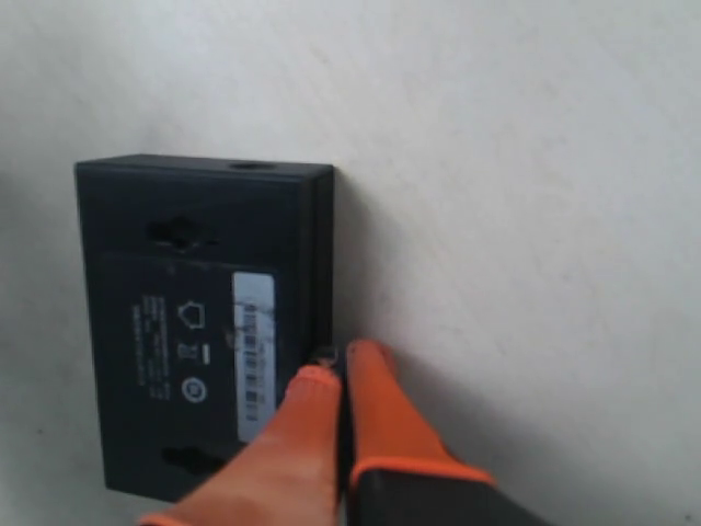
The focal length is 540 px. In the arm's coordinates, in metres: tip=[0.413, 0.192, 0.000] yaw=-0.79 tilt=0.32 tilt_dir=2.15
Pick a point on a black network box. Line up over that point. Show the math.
Black network box: pixel (208, 252)
Where the gripper would land: (375, 333)
Offset right in the picture ≈ -0.027 m
Offset up in the picture ≈ 0.031 m
Picture right, in the arm's axes = (cos(yaw), sin(yaw)) = (cos(-0.79), sin(-0.79)) = (0.704, -0.710)
Picture up, in the arm's axes = (-sin(yaw), cos(yaw)) = (0.710, 0.704)
Move = offset right × picture right + offset up × picture up = -0.027 × (0.704, -0.710) + 0.031 × (0.710, 0.704) = (0.003, 0.041) m
Target = tip + move = (0.413, 0.192) + (0.003, 0.041) = (0.416, 0.233) m
Distance to move = √(0.003² + 0.041²) = 0.041 m
Lined up before the move (within 0.02 m)? 0.041 ≥ 0.02, so no
